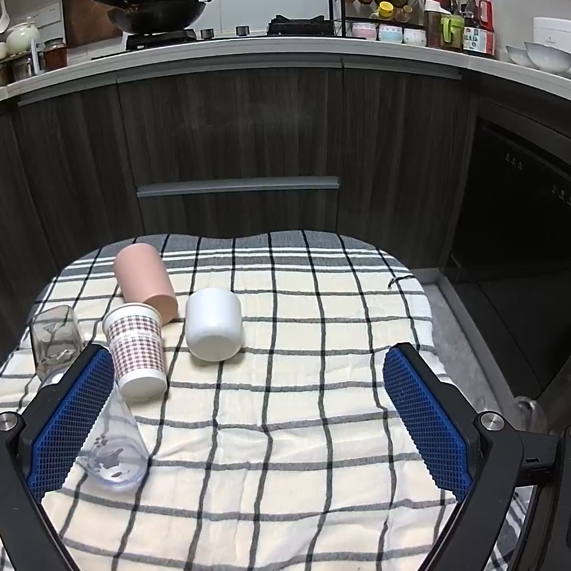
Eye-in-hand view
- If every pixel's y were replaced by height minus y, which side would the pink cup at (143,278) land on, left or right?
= left
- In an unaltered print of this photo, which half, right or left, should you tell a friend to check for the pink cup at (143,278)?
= left
